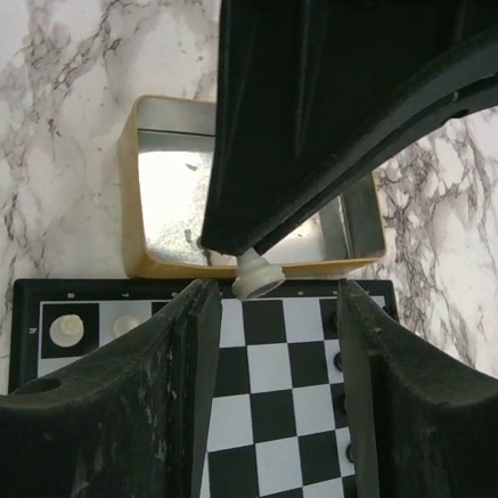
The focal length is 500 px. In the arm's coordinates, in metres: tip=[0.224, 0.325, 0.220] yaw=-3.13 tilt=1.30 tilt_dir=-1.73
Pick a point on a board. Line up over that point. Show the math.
Board: at (279, 451)
Spot straight below the gripper: (277, 290)
Error right in the picture: about 0.105 m
Error up in the picture: about -0.055 m
Picture right, in the arm's axes = (cos(yaw), sin(yaw)) = (cos(-3.13), sin(-3.13)) = (-1.000, -0.012)
Picture up, in the arm's axes = (-sin(yaw), cos(yaw)) = (0.012, -1.000)
Move = error right * picture right + error up * picture up = 0.105 * (-1.000, -0.012) + (-0.055) * (0.012, -1.000) = (-0.106, 0.054) m
Target = tip + move = (0.224, 0.325) + (-0.106, 0.054) = (0.118, 0.379) m
Distance to move = sqrt((-0.106)^2 + 0.054^2) = 0.119 m
Lined up before moving (within 0.02 m)? 0.119 >= 0.02, so no
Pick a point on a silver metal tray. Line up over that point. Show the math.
Silver metal tray: at (340, 236)
Spot straight below the gripper: (277, 290)
Error right in the picture: about 0.168 m
Error up in the picture: about 0.112 m
Picture right, in the arm's axes = (cos(yaw), sin(yaw)) = (cos(-3.13), sin(-3.13)) = (-1.000, -0.012)
Picture up, in the arm's axes = (-sin(yaw), cos(yaw)) = (0.012, -1.000)
Move = error right * picture right + error up * picture up = 0.168 * (-1.000, -0.012) + 0.112 * (0.012, -1.000) = (-0.167, -0.114) m
Target = tip + move = (0.224, 0.325) + (-0.167, -0.114) = (0.057, 0.211) m
Distance to move = sqrt((-0.167)^2 + (-0.114)^2) = 0.202 m
Lined up before moving (within 0.02 m)? 0.202 >= 0.02, so no
